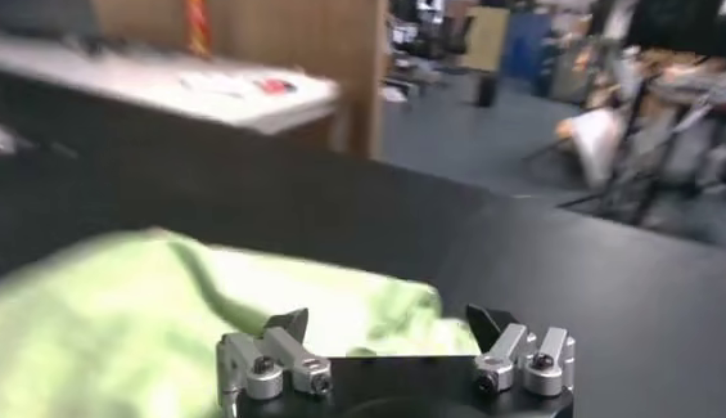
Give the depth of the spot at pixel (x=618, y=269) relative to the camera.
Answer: about 40.6 centimetres
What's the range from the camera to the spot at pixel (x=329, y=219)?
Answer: about 51.7 centimetres
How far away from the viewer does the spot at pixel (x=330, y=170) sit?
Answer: about 67.0 centimetres
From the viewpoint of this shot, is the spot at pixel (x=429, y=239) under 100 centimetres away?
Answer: yes
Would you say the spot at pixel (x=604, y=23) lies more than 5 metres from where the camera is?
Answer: no
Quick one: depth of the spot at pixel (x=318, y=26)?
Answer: about 148.3 centimetres
